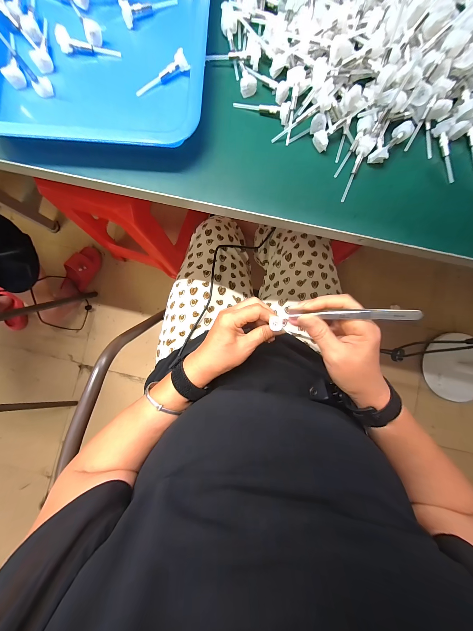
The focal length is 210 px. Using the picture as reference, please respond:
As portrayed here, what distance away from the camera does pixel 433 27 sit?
0.685 feet

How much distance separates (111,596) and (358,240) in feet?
1.215

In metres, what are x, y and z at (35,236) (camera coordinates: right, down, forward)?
(-0.881, -0.346, 0.934)

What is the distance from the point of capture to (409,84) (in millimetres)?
227

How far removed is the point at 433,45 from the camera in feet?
0.709

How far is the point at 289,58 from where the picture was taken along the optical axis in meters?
0.235

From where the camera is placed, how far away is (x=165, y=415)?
27.5 centimetres

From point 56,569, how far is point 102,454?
0.111 metres

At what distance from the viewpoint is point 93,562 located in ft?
0.497

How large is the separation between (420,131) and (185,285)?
0.419m

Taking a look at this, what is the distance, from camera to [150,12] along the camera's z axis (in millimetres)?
256

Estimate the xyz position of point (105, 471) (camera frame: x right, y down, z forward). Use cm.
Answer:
(-15.4, 18.3, 25.2)

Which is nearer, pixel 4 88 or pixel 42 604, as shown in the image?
pixel 42 604

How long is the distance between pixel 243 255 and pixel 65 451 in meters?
0.504

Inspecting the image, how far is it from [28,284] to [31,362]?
1.911ft

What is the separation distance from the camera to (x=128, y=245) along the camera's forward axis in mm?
1025

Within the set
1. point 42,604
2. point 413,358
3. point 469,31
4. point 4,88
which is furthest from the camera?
point 413,358

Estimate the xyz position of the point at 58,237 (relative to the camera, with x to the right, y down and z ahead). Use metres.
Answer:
(-0.840, -0.367, 1.004)

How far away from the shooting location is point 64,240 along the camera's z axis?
3.372 ft

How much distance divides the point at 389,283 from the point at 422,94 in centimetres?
80.3

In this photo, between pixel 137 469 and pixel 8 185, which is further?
pixel 8 185

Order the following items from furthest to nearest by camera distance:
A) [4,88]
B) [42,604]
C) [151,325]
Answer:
[151,325]
[4,88]
[42,604]

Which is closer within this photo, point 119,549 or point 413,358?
point 119,549
